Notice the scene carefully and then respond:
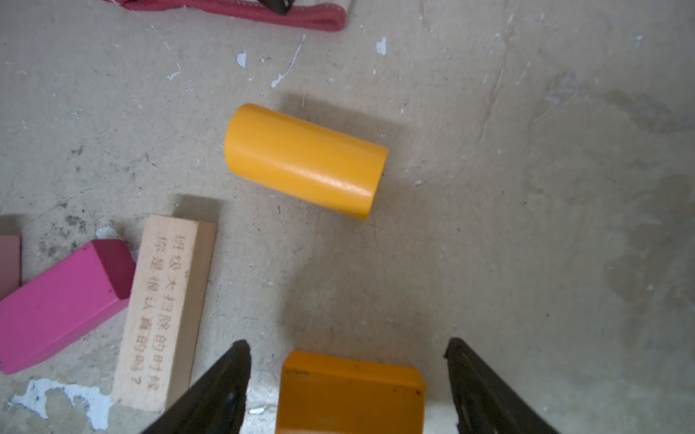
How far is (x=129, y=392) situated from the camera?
0.339 ft

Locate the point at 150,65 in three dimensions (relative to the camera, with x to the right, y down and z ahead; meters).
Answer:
(-0.104, -0.074, 0.128)

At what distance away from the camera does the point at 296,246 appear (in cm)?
11.6

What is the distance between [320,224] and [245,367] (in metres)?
0.061

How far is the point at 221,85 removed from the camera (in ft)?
0.410

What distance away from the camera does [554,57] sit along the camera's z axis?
0.116 metres

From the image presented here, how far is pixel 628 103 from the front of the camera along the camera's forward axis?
112mm

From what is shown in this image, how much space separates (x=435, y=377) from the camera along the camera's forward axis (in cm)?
10.8

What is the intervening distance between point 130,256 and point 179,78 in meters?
0.088

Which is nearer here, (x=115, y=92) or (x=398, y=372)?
(x=398, y=372)

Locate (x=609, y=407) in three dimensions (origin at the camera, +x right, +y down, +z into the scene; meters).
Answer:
(0.111, 0.076, 0.103)

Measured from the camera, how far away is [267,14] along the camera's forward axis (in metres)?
0.122

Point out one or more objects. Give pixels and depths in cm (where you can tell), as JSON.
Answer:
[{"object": "orange block", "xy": [349, 394], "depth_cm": 9.7}, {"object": "pink bar", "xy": [9, 263]}]

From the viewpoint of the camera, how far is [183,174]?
0.123 m

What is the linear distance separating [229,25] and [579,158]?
0.596 ft

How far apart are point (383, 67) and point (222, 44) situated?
8.4cm

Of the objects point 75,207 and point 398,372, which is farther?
point 75,207
